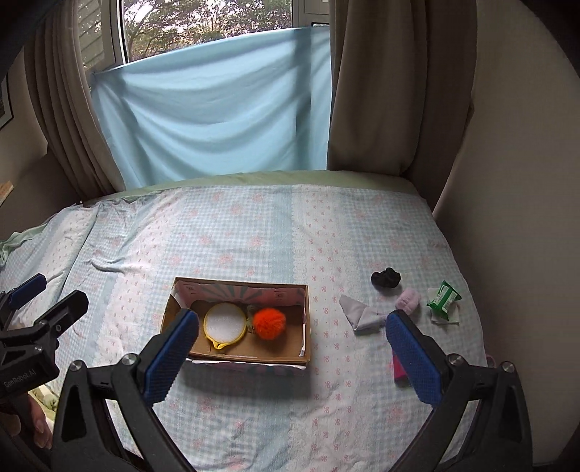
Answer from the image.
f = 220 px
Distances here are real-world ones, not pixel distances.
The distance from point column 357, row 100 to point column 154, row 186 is thirty-eight inches.
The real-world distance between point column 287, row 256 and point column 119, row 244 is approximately twenty-six inches.
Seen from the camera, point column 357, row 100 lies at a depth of twenty-six inches.
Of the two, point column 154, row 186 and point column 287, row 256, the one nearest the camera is point column 287, row 256.
